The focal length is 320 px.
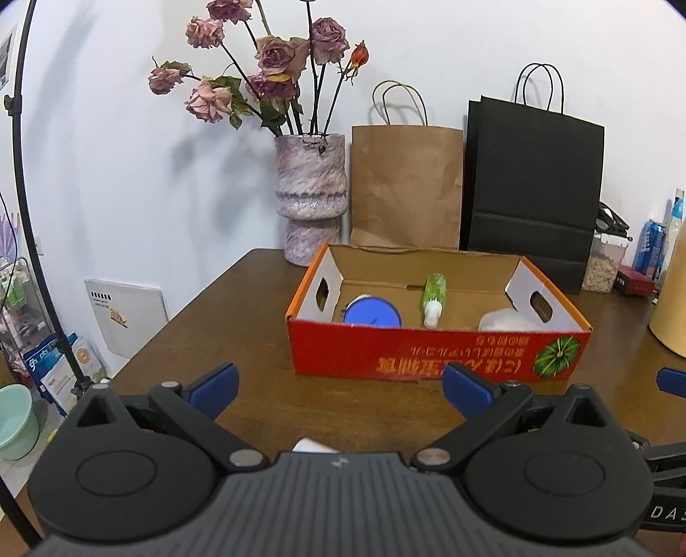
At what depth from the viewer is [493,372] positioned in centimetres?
29.9

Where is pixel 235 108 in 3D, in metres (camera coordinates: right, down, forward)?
(-0.173, -0.290, 0.444)

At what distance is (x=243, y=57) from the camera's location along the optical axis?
1.730 ft

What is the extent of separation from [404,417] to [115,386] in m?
0.315

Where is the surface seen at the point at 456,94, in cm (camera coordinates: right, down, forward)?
(21.8, -36.4, 49.9)

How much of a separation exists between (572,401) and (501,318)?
0.292 meters

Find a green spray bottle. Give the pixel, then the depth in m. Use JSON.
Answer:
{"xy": [434, 292], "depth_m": 0.436}

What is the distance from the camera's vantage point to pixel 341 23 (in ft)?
1.549

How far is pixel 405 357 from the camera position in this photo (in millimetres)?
299

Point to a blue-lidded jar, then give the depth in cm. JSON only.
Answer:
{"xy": [372, 312], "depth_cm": 36.6}

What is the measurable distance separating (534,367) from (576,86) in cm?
58.3

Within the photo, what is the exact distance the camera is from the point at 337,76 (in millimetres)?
526

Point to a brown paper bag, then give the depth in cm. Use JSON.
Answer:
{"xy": [405, 184], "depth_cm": 53.6}

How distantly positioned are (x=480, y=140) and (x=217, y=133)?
54.0 cm

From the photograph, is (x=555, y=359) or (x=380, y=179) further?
(x=380, y=179)

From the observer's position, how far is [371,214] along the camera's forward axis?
0.579m

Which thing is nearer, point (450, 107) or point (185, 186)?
point (450, 107)

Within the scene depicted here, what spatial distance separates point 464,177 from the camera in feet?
1.718

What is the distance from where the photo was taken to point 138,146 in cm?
65.6

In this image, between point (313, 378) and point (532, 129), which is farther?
point (532, 129)

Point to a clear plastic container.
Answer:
[503, 320]

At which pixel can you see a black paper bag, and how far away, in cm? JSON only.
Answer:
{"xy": [532, 189], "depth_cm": 45.1}
